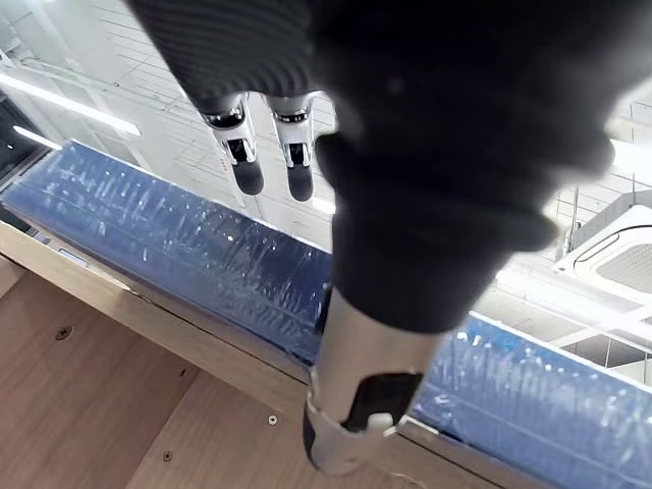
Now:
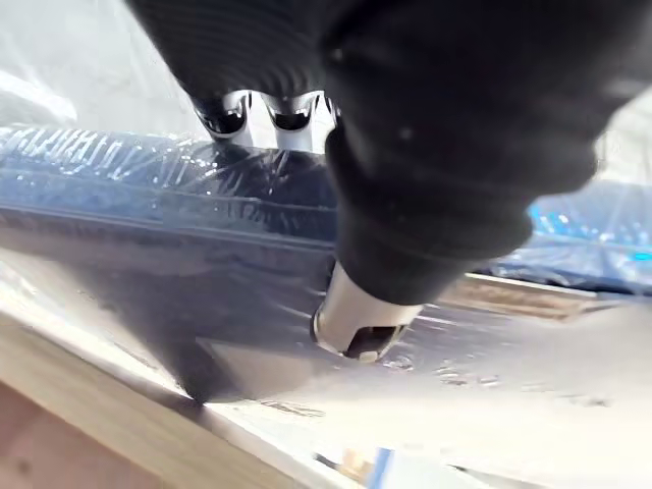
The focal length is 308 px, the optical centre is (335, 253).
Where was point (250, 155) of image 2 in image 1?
moved
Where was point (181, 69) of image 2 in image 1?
on the gripper
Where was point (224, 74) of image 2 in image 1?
on the gripper
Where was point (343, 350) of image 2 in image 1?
on the gripper
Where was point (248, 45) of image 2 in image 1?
on the gripper
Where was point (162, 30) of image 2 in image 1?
on the gripper
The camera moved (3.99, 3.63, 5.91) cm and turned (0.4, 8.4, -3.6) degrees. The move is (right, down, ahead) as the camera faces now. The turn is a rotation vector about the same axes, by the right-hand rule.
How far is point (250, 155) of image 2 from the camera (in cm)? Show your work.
Same point in image 1: it moved, so can't triangulate
Estimated depth ≈ 8.3 cm
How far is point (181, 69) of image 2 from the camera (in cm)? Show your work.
Same point in image 1: it moves with the camera, so can't triangulate
Estimated depth ≈ 6.0 cm
